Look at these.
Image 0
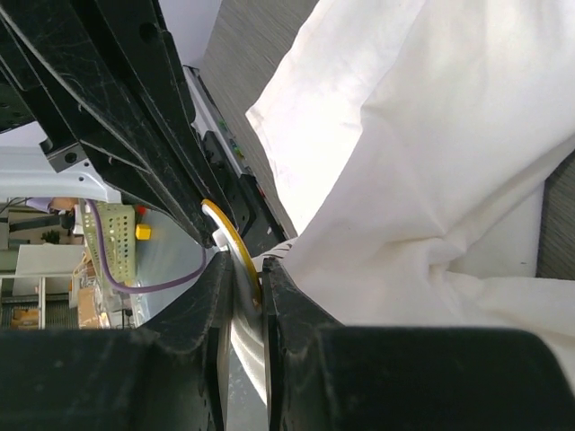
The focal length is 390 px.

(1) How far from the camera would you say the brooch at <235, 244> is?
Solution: 13.6 centimetres.
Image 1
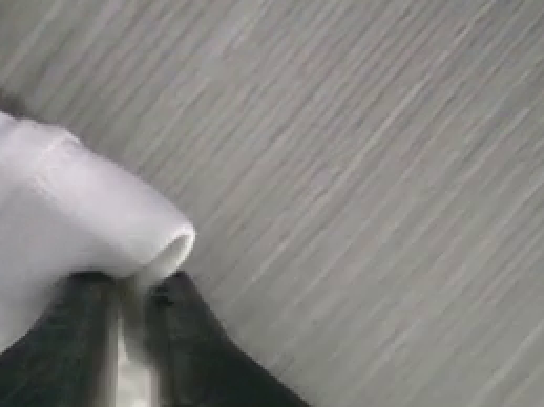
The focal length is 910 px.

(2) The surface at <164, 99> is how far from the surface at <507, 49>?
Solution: 7.3 centimetres.
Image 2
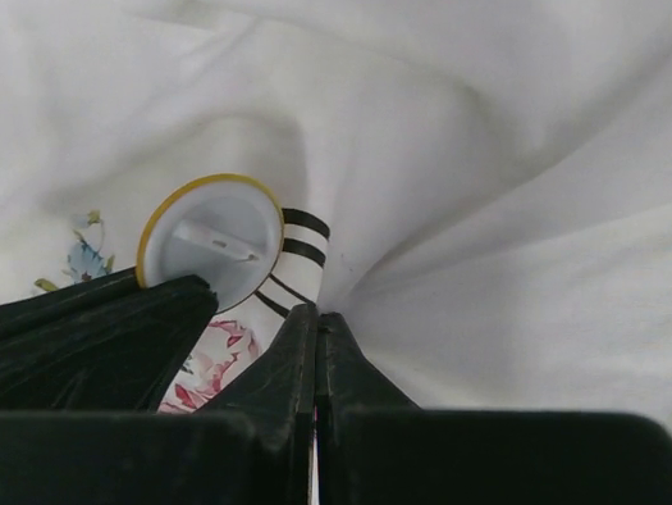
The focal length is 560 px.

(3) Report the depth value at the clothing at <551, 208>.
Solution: 14.2 centimetres.
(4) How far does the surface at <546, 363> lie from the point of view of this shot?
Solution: 15.4 centimetres.
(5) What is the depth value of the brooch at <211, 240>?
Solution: 14.6 centimetres.
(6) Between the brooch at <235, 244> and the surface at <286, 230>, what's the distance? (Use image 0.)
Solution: 29.6 centimetres.
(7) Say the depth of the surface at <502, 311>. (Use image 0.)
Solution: 20.9 centimetres.
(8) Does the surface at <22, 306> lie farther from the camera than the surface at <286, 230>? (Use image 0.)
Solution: Yes.
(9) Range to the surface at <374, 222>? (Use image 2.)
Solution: 15.7 centimetres.
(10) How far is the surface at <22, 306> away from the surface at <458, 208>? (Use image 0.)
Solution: 463.1 centimetres.
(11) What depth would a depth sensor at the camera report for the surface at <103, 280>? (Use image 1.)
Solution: 14.0 centimetres.
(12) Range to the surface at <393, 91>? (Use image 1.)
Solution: 18.6 centimetres.
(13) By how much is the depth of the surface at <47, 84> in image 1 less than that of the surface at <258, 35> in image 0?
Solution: 34.4 centimetres.
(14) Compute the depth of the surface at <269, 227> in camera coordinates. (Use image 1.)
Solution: 18.5 centimetres.
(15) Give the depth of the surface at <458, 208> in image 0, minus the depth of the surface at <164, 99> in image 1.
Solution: 6.8 centimetres.
